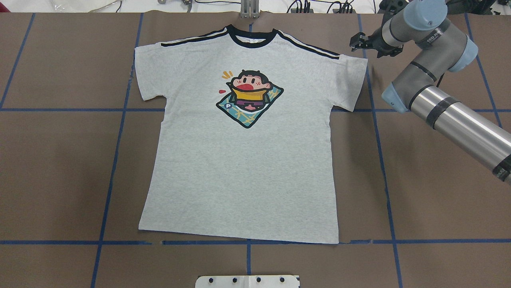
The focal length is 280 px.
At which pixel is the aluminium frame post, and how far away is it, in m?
(249, 8), 0.990 m
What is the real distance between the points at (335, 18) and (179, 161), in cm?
76.2
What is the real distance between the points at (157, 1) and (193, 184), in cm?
86.2
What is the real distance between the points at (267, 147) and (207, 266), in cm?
37.1
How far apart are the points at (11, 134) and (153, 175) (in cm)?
46.5
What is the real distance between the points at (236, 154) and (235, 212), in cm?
17.1
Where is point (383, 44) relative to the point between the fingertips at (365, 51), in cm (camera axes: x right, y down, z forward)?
-1.2, 3.2, -15.6
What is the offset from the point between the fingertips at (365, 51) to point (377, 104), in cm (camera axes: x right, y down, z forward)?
3.1, 17.5, -1.3
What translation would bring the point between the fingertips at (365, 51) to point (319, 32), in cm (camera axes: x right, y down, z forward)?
-13.2, -10.2, 9.4
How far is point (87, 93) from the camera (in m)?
0.915
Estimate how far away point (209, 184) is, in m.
0.810
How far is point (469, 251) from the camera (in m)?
0.760
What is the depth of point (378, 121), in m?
0.891
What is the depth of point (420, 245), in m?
0.762
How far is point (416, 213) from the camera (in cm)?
79.2
